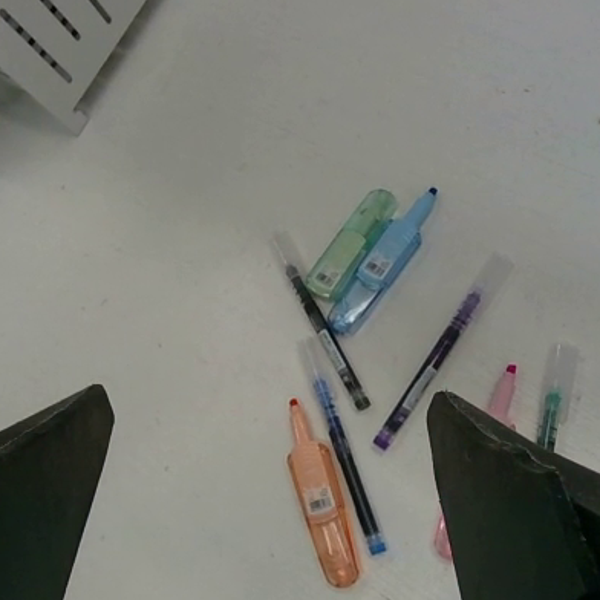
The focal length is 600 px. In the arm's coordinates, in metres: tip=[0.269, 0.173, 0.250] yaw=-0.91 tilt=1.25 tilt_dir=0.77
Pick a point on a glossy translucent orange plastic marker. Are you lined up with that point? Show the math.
Glossy translucent orange plastic marker: at (323, 502)
Where the gripper would land if lowered vertically: (407, 493)
Error right in the image ~ -0.048 m
Error up in the image ~ -0.005 m
Image right, in the arm's axes = (cos(yaw), sin(yaw)) = (cos(-0.91), sin(-0.91)) = (0.614, -0.790)
Image up, in the arm's axes = (-sin(yaw), cos(yaw)) = (0.790, 0.614)
Move = error right * image right + error up * image up = -0.048 * (0.614, -0.790) + (-0.005) * (0.790, 0.614) = (-0.033, 0.035) m
New position = tip + move = (0.269, 0.173) + (-0.033, 0.035) = (0.236, 0.208) m
Length of the move = sqrt((-0.033)**2 + 0.035**2) = 0.048 m
Lined up (within 0.02 m)? 0.048 >= 0.02, so no
